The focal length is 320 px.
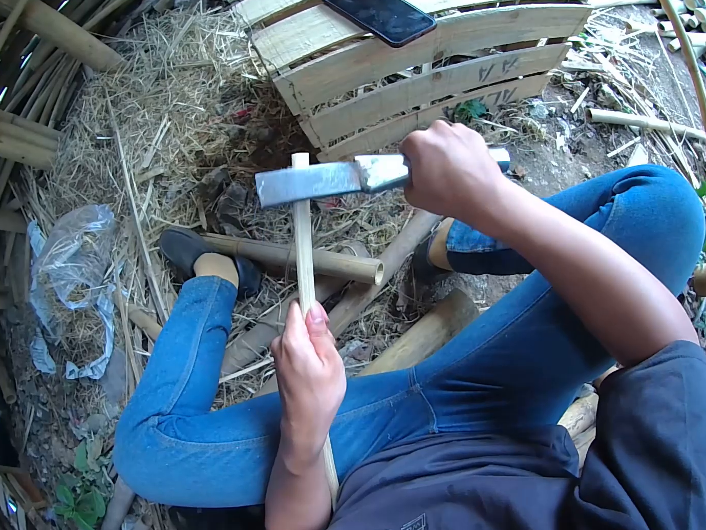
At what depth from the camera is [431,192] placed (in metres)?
0.279

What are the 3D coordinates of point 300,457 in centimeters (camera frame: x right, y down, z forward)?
(-5.2, 18.9, 26.5)

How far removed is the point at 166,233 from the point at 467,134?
66.2cm

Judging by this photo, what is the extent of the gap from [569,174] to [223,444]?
34.58 inches

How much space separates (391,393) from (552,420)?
228mm

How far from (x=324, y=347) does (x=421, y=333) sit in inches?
11.94

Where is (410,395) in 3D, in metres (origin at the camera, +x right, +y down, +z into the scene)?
(0.076, 0.170, 0.383)

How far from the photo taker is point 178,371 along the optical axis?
0.406 meters

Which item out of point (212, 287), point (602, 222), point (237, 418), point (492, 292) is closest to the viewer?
point (602, 222)

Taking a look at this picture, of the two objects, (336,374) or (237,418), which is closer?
(336,374)

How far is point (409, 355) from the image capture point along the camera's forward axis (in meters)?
0.548

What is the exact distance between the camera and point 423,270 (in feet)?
1.994

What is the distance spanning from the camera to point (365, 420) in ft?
1.247

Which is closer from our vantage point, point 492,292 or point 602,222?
point 602,222

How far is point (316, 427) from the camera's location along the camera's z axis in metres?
0.262

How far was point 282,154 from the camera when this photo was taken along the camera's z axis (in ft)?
2.295

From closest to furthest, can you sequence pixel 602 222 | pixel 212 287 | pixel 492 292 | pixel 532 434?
pixel 602 222
pixel 532 434
pixel 212 287
pixel 492 292

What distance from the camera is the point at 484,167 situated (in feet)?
0.853

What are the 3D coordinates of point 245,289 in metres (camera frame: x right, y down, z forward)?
(-0.223, 0.049, 0.626)

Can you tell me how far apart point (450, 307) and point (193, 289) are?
0.477 metres

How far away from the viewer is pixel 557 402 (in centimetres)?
29.4

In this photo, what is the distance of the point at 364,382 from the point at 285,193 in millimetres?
298

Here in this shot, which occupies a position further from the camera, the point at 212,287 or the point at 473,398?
the point at 212,287
